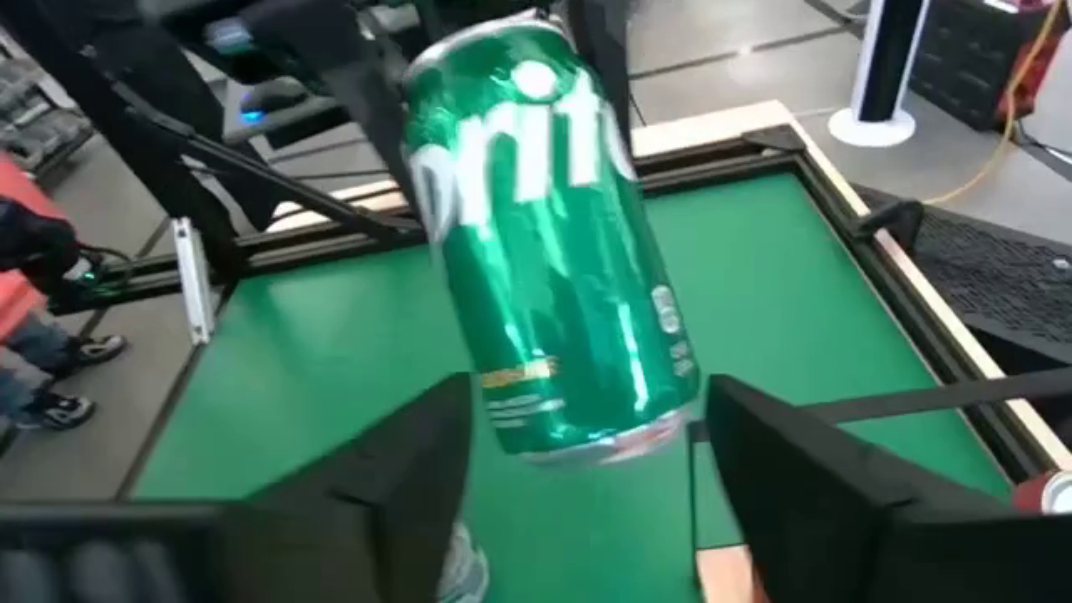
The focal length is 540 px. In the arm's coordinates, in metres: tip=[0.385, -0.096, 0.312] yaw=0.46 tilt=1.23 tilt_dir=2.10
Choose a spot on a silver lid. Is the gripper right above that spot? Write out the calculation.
Silver lid: pixel (545, 24)
Where the gripper would land: below the image
Error right in the image ≈ -0.004 m
Error up in the image ≈ 0.103 m
Image right, in the arm's axes = (cos(yaw), sin(yaw)) = (cos(0.46), sin(0.46)) = (0.896, 0.444)
Image up, in the arm's axes = (-sin(yaw), cos(yaw)) = (-0.444, 0.896)
Move = error right × image right + error up × image up = -0.004 × (0.896, 0.444) + 0.103 × (-0.444, 0.896) = (-0.049, 0.091) m
Goal = tip + move = (0.385, -0.096) + (-0.049, 0.091) = (0.336, -0.005) m
Distance to move = √((-0.049)² + 0.091²) = 0.103 m
Lined up (within 0.02 m)? 0.103 ≥ 0.02, so no
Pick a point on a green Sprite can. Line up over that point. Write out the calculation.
Green Sprite can: pixel (541, 240)
Where the gripper would land: below the image
Error right in the image ≈ -0.011 m
Error up in the image ≈ 0.050 m
Image right, in the arm's axes = (cos(yaw), sin(yaw)) = (cos(0.46), sin(0.46)) = (0.896, 0.444)
Image up, in the arm's axes = (-sin(yaw), cos(yaw)) = (-0.444, 0.896)
Move = error right × image right + error up × image up = -0.011 × (0.896, 0.444) + 0.050 × (-0.444, 0.896) = (-0.032, 0.040) m
Goal = tip + move = (0.385, -0.096) + (-0.032, 0.040) = (0.353, -0.056) m
Distance to move = √((-0.032)² + 0.040²) = 0.051 m
Lined up before the move (within 0.02 m)? 0.051 ≥ 0.02, so no
